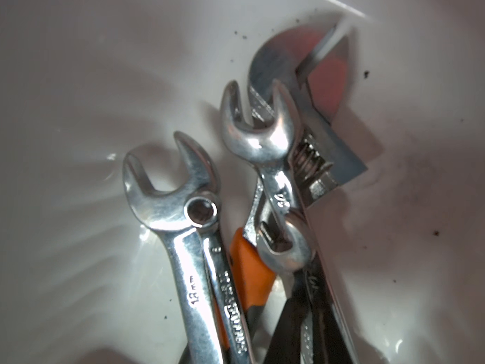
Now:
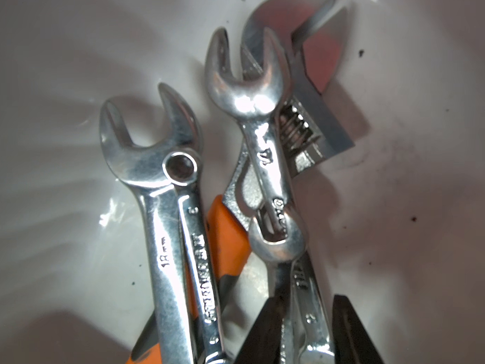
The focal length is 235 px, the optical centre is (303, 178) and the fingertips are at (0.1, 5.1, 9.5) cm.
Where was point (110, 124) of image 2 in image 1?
[132, 175]
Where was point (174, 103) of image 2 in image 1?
[190, 150]
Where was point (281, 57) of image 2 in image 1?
[290, 104]
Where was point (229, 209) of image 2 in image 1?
[250, 242]
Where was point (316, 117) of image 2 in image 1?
[327, 145]
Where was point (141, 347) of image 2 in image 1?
out of view
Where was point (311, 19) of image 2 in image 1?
[313, 50]
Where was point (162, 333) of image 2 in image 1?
out of view
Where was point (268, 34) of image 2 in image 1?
[276, 84]
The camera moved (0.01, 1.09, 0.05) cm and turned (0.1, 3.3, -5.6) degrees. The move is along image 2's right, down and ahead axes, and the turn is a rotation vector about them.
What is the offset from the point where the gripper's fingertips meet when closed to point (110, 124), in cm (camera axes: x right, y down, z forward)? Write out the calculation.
Match in image 1: (132, 175)
Lens distortion: small, but non-square pixels can throw off triangulation
Depth by eye: about 8.6 cm
Right of the camera: about -7.1 cm
Down from the camera: about -1.8 cm
From the fingertips = (right, down, depth) - fingertips = (-7.1, -1.8, 8.6) - (0.1, 5.1, 9.5) = (-7.2, -6.9, -0.9) cm
Is that point where the fingertips would close? no
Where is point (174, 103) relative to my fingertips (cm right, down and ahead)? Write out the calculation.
Match in image 1: (190, 150)
Lens distortion: small, but non-square pixels can throw off triangulation
Depth by eye: about 8.8 cm
Right of the camera: about -4.8 cm
Down from the camera: about -2.6 cm
From the fingertips = (right, down, depth) - fingertips = (-4.8, -2.6, 8.8) - (0.1, 5.1, 9.5) = (-4.9, -7.7, -0.7) cm
Is that point where the fingertips would close? no
